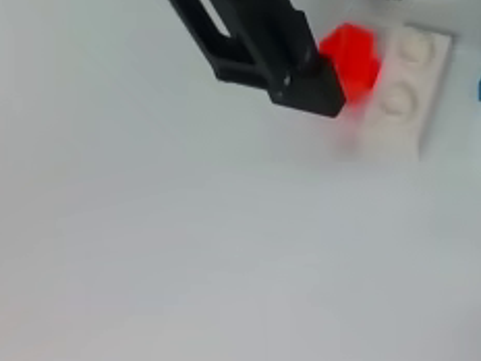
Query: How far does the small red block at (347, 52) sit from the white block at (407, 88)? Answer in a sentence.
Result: distance from the white block at (407, 88) to the small red block at (347, 52) is roughly 0.018 m
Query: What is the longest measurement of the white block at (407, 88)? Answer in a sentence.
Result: Taking its longest dimension, the white block at (407, 88) measures about 0.033 m.
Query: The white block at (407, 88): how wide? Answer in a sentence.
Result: From the image, the width of the white block at (407, 88) is estimated at 0.015 m.
